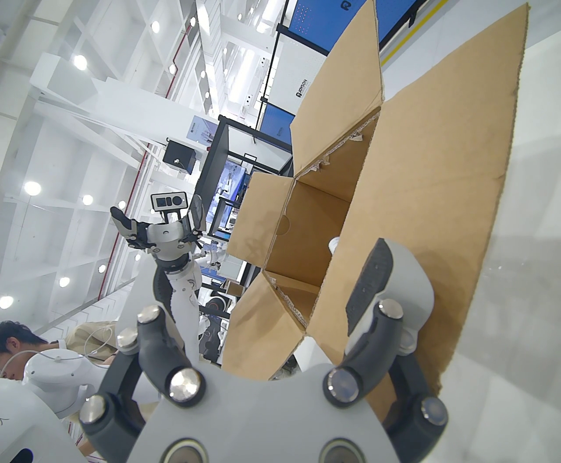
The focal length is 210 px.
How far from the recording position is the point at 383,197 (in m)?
0.164

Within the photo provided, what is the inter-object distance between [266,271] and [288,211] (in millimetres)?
144

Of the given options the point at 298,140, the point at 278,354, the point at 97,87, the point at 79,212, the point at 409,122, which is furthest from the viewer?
the point at 79,212

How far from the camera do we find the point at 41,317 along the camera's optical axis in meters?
3.682

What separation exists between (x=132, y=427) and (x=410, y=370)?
0.092 metres

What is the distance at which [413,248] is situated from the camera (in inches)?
4.96

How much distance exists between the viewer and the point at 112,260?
4984 mm

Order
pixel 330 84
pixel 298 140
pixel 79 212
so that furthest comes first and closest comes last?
pixel 79 212 > pixel 298 140 > pixel 330 84

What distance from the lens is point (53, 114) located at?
2.947 metres

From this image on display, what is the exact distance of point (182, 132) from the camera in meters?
3.532

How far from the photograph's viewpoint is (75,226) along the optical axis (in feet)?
13.197

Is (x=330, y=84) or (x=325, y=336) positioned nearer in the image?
(x=325, y=336)

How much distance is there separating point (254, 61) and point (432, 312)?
6624 millimetres

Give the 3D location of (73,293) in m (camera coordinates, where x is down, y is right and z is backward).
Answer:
(1.265, -4.248, -4.317)

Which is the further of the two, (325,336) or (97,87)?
(97,87)

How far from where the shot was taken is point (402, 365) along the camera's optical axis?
7.5 centimetres

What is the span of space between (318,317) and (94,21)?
525.6 centimetres

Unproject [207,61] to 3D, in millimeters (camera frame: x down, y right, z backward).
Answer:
(-4471, -1731, -5189)

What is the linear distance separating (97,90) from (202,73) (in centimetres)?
305.1

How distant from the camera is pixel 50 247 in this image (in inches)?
143.63

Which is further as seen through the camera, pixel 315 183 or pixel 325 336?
pixel 315 183

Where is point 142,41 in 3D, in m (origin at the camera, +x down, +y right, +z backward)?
(-3.840, -2.600, -3.827)

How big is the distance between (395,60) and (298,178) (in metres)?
2.213
